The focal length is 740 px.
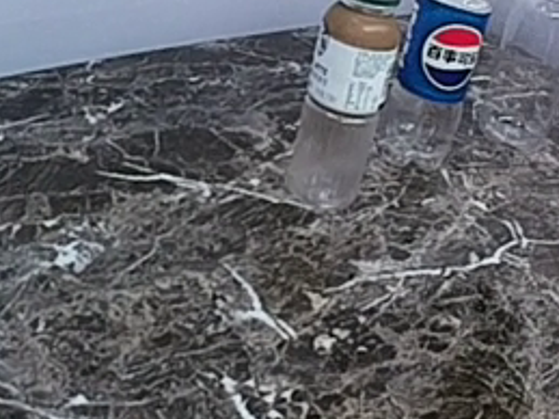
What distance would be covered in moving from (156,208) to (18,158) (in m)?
0.111

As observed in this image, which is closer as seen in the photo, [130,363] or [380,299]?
[130,363]

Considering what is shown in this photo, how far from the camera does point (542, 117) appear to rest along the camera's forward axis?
66.2cm

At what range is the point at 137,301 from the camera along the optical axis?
0.414 meters

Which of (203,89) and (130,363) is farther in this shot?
(203,89)

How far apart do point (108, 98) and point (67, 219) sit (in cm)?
17.4

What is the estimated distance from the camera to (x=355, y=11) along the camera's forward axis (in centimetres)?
45.4

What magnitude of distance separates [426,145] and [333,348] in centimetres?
23.2

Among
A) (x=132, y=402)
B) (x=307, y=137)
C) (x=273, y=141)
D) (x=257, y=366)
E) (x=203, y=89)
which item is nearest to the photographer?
(x=132, y=402)

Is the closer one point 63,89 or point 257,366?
point 257,366

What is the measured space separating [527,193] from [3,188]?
422 millimetres

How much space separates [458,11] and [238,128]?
199mm

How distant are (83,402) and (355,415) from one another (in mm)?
140

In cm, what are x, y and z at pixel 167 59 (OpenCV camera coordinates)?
(-10.4, -14.2, 68.7)

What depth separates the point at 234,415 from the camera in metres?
0.363

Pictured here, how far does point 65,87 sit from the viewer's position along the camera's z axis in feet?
1.992

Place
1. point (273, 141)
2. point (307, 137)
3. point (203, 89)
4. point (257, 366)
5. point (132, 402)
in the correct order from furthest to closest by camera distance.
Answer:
1. point (203, 89)
2. point (273, 141)
3. point (307, 137)
4. point (257, 366)
5. point (132, 402)

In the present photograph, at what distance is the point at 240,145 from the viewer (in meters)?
0.580

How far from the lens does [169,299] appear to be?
0.422 meters

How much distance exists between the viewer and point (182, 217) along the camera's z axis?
0.488 meters

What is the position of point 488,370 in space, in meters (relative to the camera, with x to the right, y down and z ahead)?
(0.127, 0.094, 0.427)

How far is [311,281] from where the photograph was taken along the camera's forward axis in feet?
1.513

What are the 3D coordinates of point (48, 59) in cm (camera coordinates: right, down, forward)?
(-21.5, -14.3, 66.4)
